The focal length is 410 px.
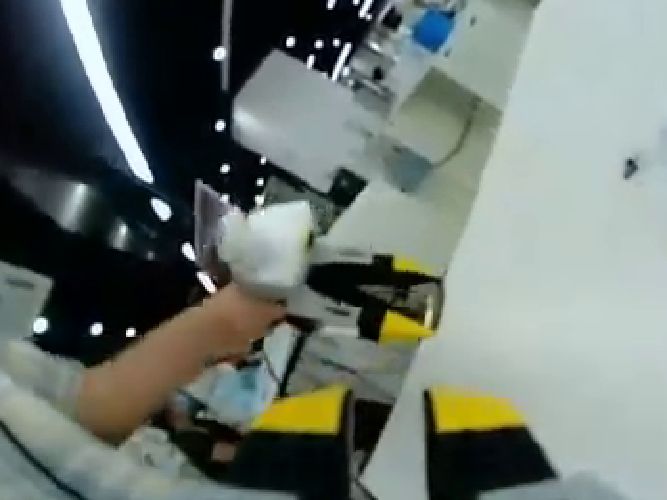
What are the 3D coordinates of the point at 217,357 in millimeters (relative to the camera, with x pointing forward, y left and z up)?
(391, 120, -111)

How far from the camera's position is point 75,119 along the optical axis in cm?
258.5

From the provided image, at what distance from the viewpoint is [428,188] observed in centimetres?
398.2

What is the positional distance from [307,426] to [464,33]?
2.85 m

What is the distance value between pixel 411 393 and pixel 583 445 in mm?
321

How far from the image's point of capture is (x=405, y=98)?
11.014 feet

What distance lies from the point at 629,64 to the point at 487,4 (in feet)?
7.35

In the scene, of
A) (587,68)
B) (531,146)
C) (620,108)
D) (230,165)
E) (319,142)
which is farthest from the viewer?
(230,165)

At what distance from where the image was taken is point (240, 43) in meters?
4.16

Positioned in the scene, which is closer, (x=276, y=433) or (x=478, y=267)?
(x=276, y=433)

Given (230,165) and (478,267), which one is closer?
(478,267)

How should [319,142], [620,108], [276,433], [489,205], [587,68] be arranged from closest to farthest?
[276,433] → [620,108] → [587,68] → [489,205] → [319,142]

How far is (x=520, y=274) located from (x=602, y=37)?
38.9 cm

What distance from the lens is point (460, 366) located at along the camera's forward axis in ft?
1.45

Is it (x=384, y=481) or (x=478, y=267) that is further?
(x=478, y=267)

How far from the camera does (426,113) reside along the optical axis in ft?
11.62

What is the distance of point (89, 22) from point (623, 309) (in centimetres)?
235.3

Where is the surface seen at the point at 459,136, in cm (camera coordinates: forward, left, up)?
(357.0, -118.2, 107.1)

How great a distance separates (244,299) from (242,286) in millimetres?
20

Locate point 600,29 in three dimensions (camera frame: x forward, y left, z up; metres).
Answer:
(0.446, -0.405, 0.337)

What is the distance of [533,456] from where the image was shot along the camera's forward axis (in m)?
0.07

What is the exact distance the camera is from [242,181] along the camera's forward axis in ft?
18.50

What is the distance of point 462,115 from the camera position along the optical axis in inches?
140.28
